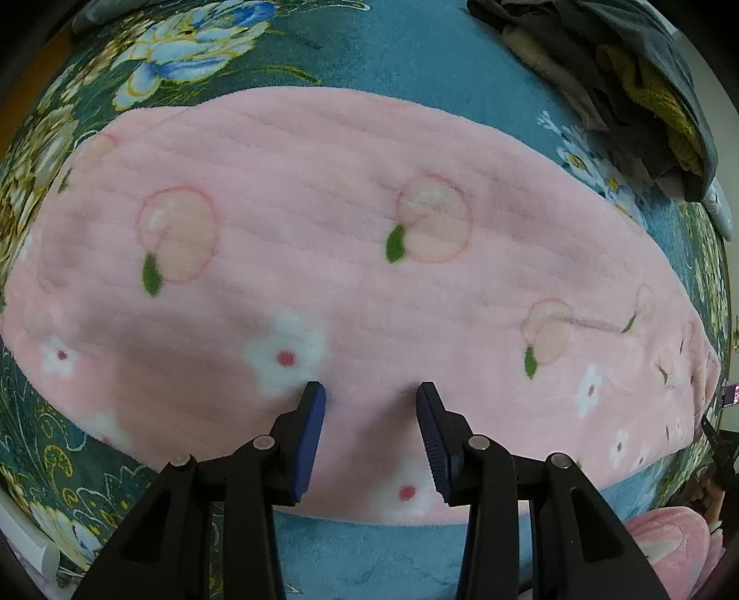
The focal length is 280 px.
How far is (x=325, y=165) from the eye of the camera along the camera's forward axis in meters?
0.111

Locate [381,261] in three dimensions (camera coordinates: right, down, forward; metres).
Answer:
(0.005, -0.023, 0.120)

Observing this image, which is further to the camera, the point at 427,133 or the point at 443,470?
the point at 427,133

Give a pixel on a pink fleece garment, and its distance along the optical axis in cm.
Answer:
(324,259), 11.6 cm

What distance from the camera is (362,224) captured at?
4.63 inches

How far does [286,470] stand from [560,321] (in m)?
0.154

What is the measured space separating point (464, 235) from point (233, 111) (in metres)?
0.129

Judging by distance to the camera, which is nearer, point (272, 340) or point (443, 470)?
point (443, 470)

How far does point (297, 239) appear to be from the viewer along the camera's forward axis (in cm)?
11.3

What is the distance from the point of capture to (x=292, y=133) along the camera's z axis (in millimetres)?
108

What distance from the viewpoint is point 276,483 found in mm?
66

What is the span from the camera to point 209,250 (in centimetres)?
10.7

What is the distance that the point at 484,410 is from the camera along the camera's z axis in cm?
13.2

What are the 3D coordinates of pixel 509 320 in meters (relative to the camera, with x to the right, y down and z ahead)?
(0.071, 0.002, 0.132)

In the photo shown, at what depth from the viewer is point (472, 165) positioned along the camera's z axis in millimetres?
121

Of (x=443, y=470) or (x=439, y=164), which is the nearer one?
(x=443, y=470)

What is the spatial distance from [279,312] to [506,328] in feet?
0.356

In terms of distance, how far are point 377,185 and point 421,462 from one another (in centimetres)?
13.3
